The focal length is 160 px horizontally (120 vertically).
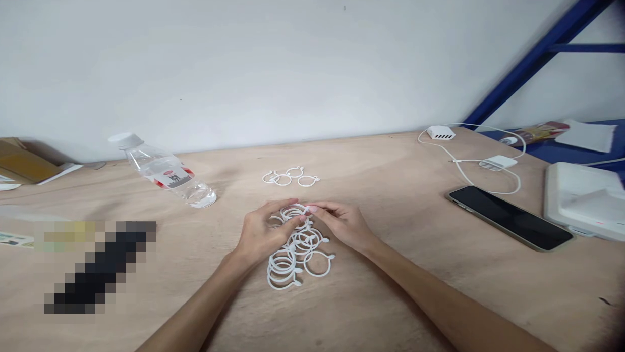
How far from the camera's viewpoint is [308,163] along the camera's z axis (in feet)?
1.495

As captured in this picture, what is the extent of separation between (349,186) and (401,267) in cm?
21.4

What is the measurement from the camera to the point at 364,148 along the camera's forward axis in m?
0.520

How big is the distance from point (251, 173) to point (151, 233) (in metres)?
0.279

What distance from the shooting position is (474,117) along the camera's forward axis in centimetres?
61.5

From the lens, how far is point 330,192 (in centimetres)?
37.6

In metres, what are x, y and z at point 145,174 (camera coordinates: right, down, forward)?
(-0.267, -0.003, 0.217)

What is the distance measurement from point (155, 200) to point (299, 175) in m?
0.383

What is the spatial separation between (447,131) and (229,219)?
72.5cm

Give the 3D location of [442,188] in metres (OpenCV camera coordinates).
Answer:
(0.288, 0.037, 0.393)

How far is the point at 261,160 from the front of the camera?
466mm

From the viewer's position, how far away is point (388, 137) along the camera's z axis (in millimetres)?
585

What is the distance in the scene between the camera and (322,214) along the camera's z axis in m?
0.255

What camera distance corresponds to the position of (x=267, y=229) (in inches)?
8.45

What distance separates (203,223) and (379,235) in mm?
353

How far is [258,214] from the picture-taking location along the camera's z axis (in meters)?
0.215

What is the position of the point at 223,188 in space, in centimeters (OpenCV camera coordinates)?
(-23.8, 4.2, 39.0)

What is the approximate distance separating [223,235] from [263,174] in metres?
0.212
